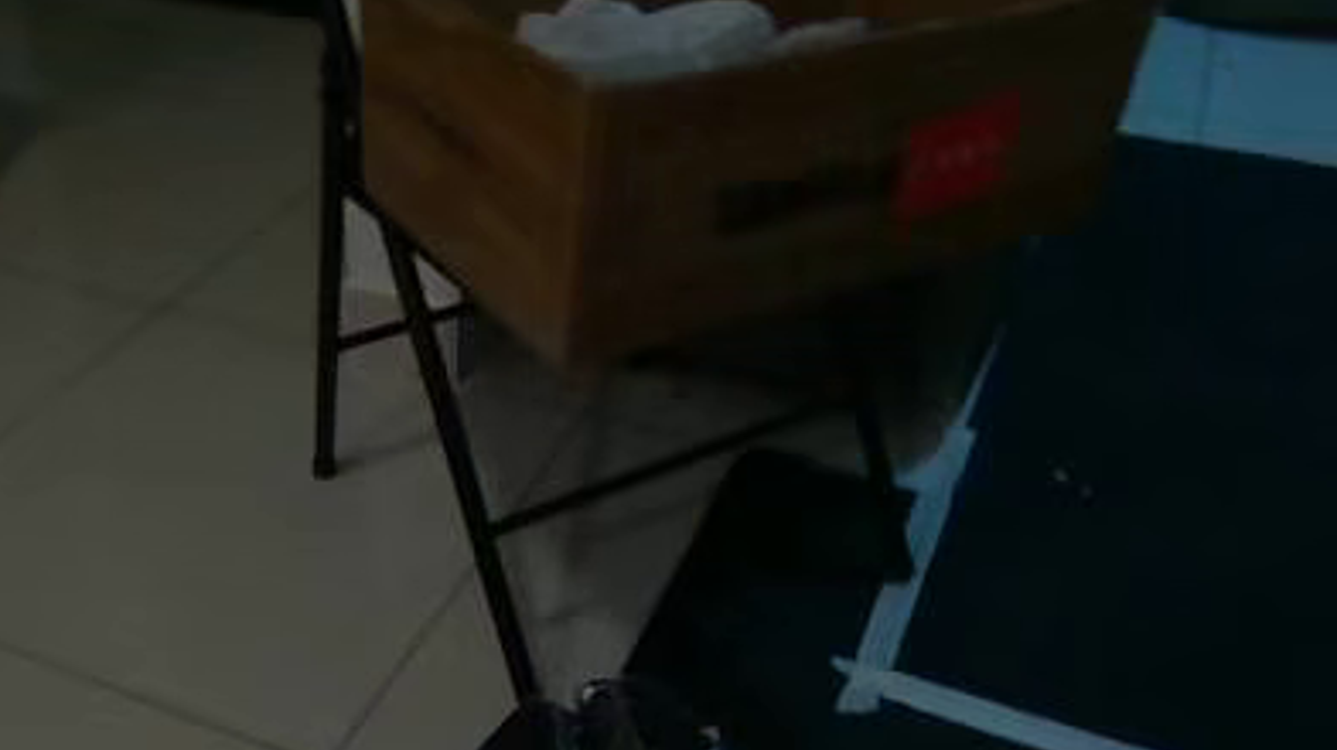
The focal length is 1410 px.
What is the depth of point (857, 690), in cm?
113.2
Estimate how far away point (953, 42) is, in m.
0.81
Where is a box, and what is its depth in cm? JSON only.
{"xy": [646, 213], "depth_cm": 77.9}
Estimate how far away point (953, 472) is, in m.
1.35
